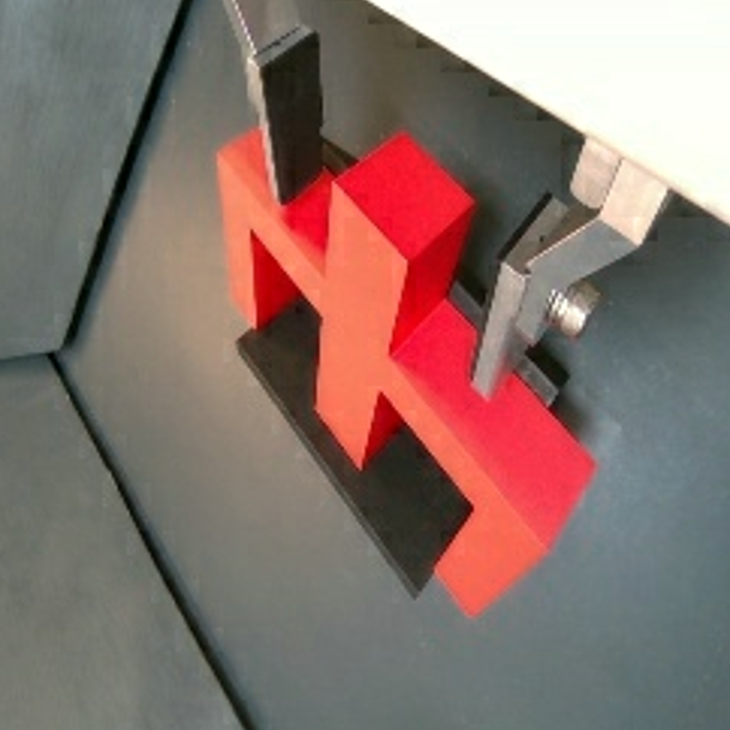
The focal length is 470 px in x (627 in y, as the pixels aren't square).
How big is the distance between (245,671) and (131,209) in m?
0.24

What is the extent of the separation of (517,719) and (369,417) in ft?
0.42

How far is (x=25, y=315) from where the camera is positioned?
12.89 inches

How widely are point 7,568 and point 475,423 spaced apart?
31.5 centimetres

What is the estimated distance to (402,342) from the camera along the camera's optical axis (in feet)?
0.51

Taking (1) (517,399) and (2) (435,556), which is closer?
(1) (517,399)

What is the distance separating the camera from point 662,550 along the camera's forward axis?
0.598ft

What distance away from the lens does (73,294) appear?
32.7 centimetres

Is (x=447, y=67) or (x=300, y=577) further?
(x=300, y=577)

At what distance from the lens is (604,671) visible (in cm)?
19.3

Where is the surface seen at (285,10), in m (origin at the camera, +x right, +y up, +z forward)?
(-0.024, 0.079, 0.138)

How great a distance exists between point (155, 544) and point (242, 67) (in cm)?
23.6

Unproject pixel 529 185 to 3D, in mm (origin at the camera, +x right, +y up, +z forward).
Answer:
(69, 57, 198)

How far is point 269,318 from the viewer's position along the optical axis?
232 millimetres

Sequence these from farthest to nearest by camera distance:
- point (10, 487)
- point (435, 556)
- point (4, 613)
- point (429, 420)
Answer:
1. point (10, 487)
2. point (4, 613)
3. point (435, 556)
4. point (429, 420)

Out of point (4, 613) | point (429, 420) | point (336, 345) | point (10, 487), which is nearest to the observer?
point (429, 420)

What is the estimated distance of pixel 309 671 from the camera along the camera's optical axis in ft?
0.86

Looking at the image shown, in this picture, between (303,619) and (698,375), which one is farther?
(303,619)

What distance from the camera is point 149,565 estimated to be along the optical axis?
1.004 feet

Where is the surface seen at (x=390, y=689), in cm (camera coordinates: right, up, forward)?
(1.3, -12.4, 23.9)

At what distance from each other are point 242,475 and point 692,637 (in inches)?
8.74

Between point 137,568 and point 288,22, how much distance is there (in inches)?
10.74

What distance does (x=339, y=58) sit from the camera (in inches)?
9.34
